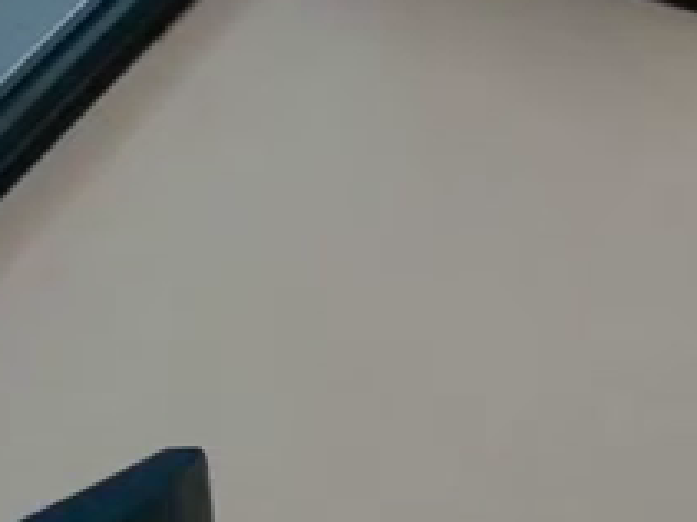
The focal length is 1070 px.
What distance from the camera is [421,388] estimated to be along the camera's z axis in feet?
1.052

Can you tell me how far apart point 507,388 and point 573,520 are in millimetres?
46

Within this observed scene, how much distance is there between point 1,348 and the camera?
1.195ft

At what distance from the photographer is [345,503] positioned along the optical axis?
0.305 meters

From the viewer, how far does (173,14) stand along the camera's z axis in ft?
1.444

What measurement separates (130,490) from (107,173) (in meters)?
0.314

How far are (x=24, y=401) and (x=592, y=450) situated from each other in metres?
0.178

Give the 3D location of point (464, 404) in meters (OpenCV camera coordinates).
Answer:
(0.035, 0.043, 0.314)

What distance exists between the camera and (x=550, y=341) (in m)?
0.320

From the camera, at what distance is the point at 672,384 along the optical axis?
0.302 m

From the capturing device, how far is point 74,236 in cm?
38.5

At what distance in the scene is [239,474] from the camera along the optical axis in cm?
31.8

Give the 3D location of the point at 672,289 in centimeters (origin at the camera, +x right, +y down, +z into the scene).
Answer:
(10.1, 0.9, 32.1)

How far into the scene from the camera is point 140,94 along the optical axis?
16.53 inches

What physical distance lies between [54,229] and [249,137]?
75 millimetres

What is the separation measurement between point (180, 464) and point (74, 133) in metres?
0.327

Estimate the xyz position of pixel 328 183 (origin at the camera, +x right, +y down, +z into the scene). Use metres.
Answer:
(-0.005, -0.026, 0.375)

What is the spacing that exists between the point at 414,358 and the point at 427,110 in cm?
10.2
